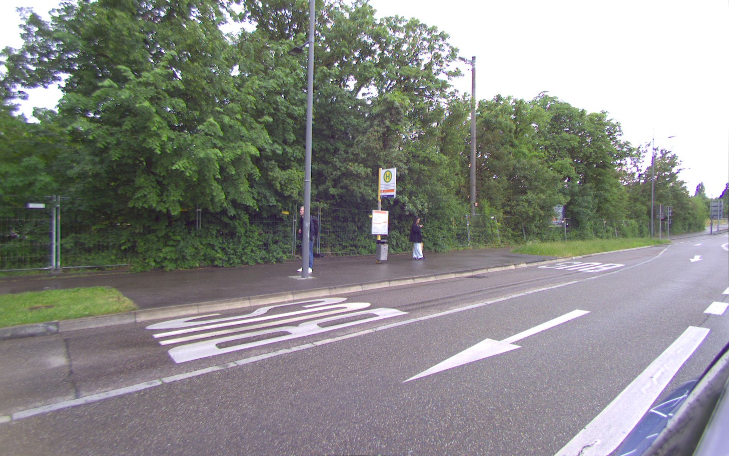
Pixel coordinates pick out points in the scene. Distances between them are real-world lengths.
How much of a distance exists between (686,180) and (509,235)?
59.6m

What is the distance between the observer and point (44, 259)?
10.2 m

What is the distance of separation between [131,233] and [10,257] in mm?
2802

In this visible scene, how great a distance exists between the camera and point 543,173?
2759cm

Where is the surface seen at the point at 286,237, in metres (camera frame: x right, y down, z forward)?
(-2.82, 0.52, 14.41)

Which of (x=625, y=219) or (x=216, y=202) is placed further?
(x=625, y=219)

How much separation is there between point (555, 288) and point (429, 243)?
31.8ft

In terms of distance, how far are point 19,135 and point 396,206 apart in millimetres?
14327

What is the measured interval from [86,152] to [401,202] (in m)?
12.2

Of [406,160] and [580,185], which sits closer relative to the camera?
[406,160]

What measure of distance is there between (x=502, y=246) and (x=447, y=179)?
5.55 metres

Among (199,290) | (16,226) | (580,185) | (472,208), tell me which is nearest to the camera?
(199,290)

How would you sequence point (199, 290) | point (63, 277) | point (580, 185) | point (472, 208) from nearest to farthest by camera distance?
1. point (199, 290)
2. point (63, 277)
3. point (472, 208)
4. point (580, 185)

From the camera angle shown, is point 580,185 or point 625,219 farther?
point 625,219

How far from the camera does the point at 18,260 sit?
1019 centimetres

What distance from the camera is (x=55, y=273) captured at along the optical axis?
9.43 meters

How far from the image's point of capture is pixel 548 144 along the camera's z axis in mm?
34433

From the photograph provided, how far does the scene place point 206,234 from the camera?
39.6 feet

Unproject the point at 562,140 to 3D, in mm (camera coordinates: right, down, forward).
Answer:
(18099, -7086, 33575)

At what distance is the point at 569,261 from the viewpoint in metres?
17.2

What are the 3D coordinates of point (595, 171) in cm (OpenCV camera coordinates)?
(2349, -503, 3758)

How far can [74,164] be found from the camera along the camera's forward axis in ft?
35.5

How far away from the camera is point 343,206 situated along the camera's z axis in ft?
62.5
